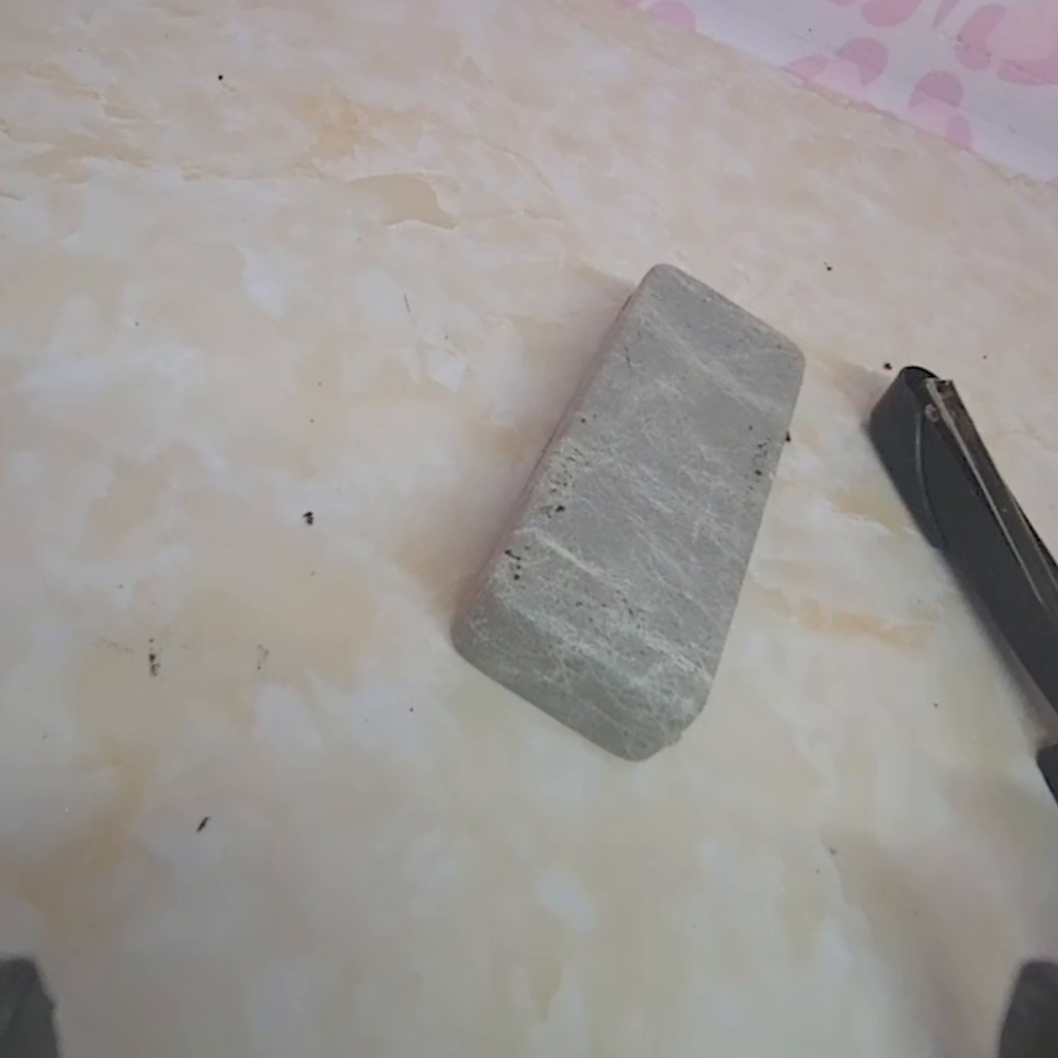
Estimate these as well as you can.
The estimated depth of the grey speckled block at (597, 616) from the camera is 25.2 centimetres.
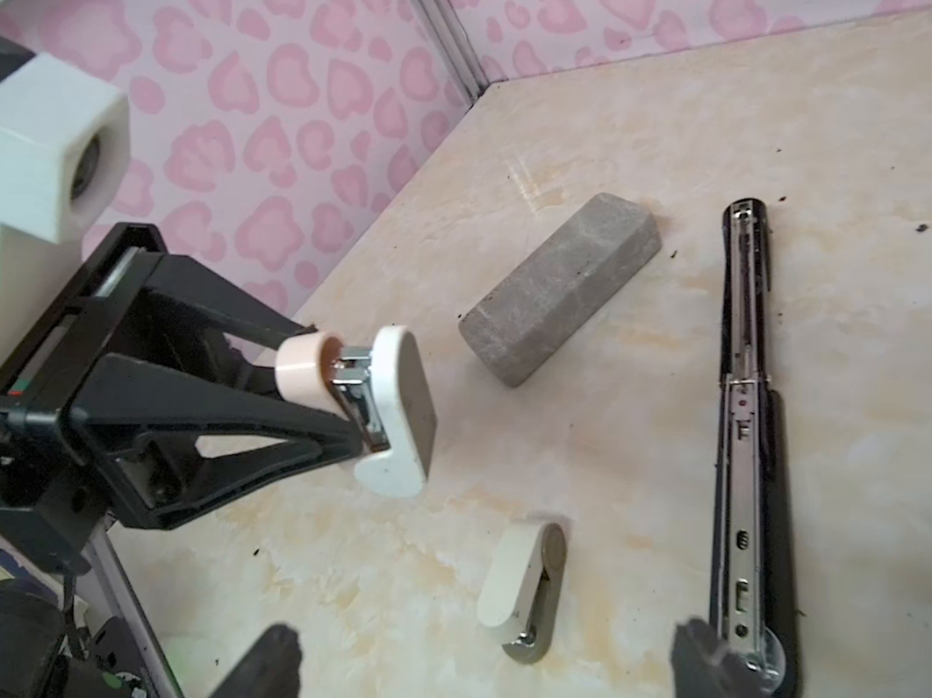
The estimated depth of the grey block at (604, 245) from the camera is 43.5 centimetres.
